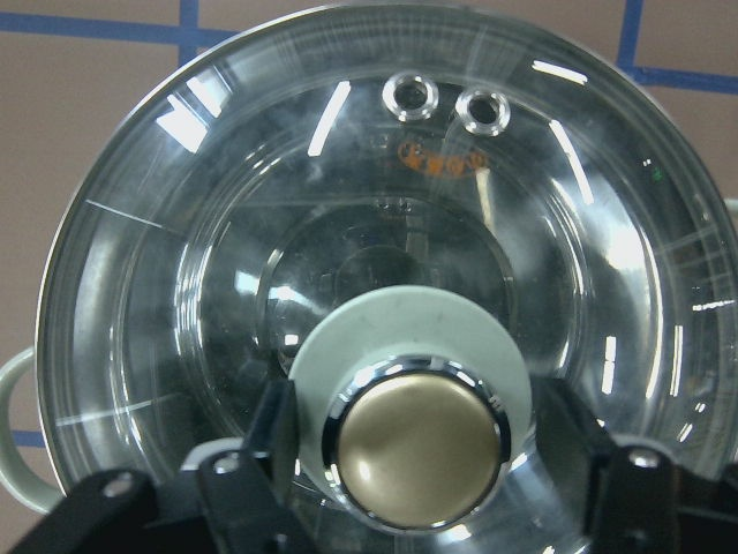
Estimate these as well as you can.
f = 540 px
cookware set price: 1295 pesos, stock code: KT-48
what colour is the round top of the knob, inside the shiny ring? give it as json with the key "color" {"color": "gold"}
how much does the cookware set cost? the cookware set costs 1295 pesos.
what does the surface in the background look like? tan or brownish with blue lines
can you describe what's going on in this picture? a clear glass lid with a metal rim is seen from above, with a round knob between two dark gripper fingers. it seems to be sitting on a pot with pale side handles, and lights are reflecting off the glass.
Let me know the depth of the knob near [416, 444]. Close to 12.3 cm.
